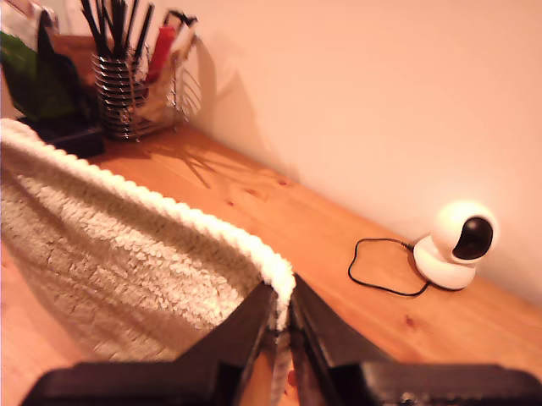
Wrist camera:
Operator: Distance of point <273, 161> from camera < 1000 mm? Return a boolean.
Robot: True
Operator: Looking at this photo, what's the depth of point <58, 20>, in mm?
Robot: That's 653 mm.
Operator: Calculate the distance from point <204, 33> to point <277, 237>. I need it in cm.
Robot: It's about 41.5 cm.
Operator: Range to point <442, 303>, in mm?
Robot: Looks like 516 mm.
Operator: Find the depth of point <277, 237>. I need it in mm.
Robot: It's about 573 mm away.
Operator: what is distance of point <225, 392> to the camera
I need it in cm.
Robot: Close to 6.1 cm.
